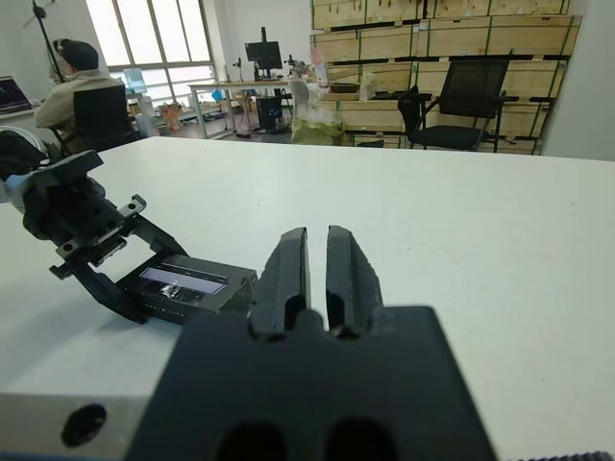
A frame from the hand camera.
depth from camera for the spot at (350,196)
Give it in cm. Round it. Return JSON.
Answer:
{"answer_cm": 42}
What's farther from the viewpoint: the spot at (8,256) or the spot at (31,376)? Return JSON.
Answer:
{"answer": "spot at (8,256)"}
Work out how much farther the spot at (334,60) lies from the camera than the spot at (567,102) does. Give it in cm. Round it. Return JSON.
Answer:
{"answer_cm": 68}
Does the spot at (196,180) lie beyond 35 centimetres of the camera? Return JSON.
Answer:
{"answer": true}
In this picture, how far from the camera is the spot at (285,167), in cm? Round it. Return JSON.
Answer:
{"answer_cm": 56}
